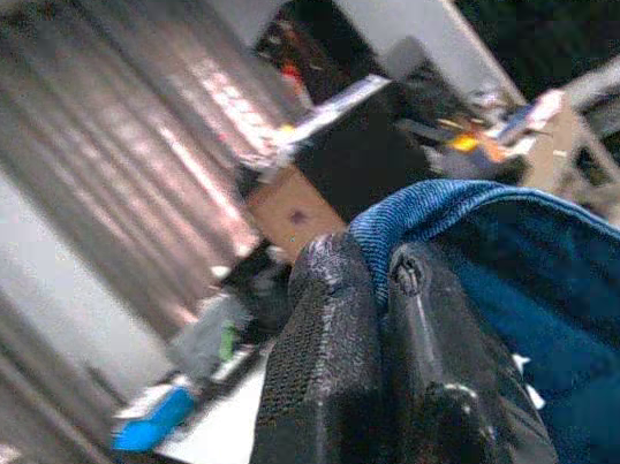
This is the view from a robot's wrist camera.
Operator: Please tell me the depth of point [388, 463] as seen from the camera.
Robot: 6.5 centimetres
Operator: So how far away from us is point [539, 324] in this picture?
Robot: 11.6 centimetres
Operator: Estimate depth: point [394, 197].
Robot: 9.8 centimetres
